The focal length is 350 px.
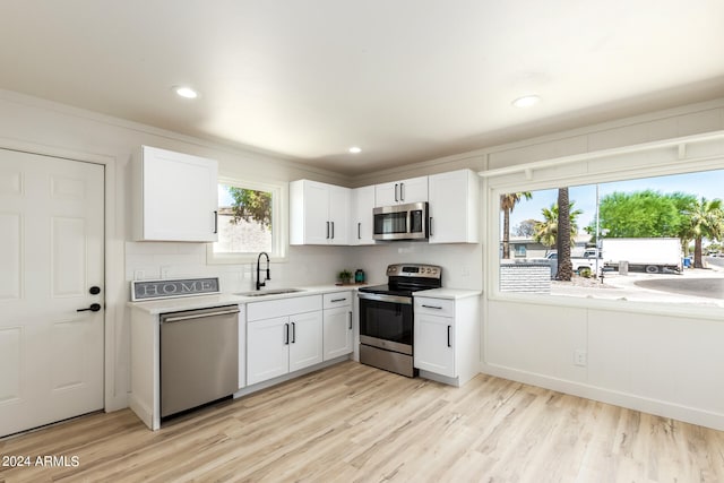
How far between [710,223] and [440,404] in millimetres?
2584

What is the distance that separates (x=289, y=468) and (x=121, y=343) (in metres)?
1.84

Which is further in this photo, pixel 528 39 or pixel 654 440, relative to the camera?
pixel 654 440

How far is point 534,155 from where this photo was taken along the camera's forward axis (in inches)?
137

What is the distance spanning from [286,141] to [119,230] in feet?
5.54

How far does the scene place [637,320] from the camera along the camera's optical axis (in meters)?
2.91

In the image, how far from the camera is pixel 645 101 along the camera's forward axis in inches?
102

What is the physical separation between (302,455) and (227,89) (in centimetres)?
252

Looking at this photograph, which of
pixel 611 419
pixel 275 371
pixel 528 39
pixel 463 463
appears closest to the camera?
pixel 528 39

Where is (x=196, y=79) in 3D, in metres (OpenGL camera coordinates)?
(-1.08, 1.06, -2.28)

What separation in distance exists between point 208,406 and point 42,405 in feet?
3.80

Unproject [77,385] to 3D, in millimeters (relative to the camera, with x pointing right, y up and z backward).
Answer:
(-2254, -1138, -2760)

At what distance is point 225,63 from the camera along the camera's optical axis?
2090 mm

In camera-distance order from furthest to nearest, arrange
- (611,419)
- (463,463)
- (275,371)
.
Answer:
(275,371) → (611,419) → (463,463)

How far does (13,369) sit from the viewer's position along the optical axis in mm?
2486

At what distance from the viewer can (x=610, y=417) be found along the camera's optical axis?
9.04 feet

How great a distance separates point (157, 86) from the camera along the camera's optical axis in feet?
7.75

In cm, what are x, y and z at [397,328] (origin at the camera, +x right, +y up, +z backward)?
(38, -94, -375)

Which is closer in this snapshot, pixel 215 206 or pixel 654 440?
pixel 654 440

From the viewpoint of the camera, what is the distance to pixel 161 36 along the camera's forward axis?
182 cm

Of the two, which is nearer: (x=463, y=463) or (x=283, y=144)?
(x=463, y=463)

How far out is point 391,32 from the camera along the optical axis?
5.87 ft

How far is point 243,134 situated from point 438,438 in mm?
3052
